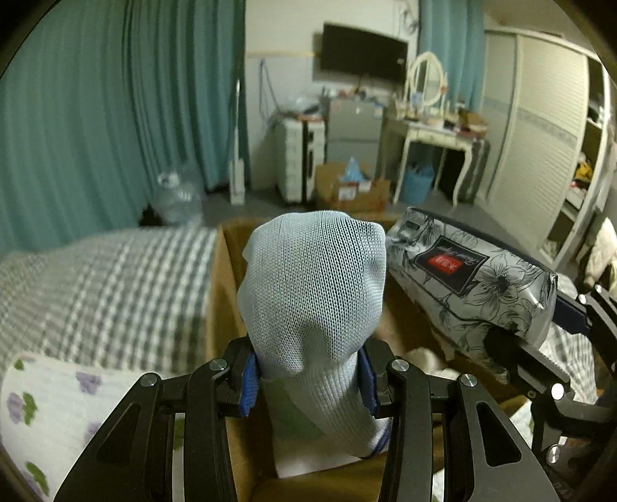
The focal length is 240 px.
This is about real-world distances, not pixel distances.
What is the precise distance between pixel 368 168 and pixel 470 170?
1.045m

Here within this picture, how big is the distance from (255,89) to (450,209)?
1.894m

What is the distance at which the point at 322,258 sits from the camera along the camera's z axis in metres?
0.076

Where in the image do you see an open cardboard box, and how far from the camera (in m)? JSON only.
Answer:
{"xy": [222, 294], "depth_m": 0.144}

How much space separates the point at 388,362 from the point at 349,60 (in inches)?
76.96

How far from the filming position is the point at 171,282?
0.254 metres

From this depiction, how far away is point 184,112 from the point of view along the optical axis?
1.390 meters

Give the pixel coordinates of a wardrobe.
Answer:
(540, 135)

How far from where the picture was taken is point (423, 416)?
0.048m

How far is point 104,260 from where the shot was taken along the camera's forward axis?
26.7 cm

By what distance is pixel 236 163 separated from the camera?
1654mm

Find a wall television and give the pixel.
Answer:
(363, 52)

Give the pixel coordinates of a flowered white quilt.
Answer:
(46, 409)

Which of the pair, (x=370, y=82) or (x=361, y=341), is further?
(x=370, y=82)

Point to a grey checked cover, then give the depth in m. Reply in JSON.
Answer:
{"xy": [104, 286], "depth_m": 0.237}

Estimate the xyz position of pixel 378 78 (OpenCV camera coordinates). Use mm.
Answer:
(575, -1415, 1418)

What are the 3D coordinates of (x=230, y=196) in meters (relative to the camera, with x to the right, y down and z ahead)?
(-0.608, -0.504, 1.830)

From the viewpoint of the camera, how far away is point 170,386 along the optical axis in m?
0.060

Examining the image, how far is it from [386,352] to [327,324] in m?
0.028

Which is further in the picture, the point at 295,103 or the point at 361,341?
the point at 295,103

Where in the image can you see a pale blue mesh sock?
(314, 286)

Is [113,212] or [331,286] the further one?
[113,212]

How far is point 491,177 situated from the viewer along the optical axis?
5.570 ft
